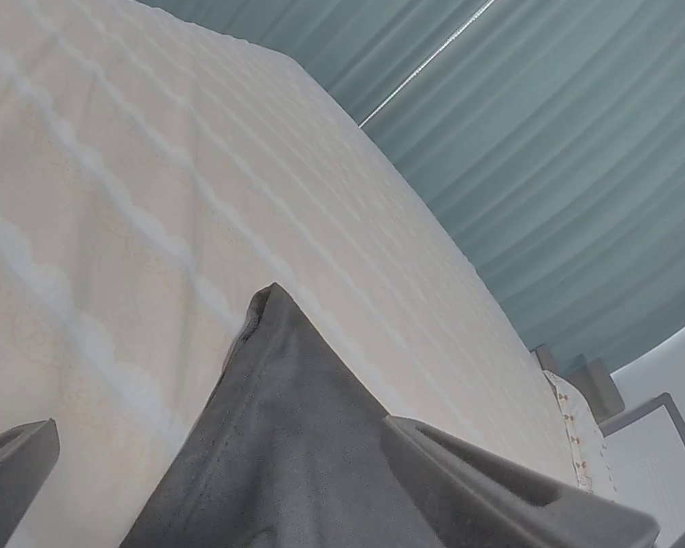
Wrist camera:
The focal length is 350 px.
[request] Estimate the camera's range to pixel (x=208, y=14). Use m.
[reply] 1.310 m
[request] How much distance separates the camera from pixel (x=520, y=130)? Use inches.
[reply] 52.8 in
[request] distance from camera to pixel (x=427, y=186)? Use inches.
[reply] 58.4 in
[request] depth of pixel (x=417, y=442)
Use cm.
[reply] 9.2 cm
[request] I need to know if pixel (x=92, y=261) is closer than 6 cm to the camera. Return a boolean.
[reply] False
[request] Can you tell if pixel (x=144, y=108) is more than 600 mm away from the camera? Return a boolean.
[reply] False
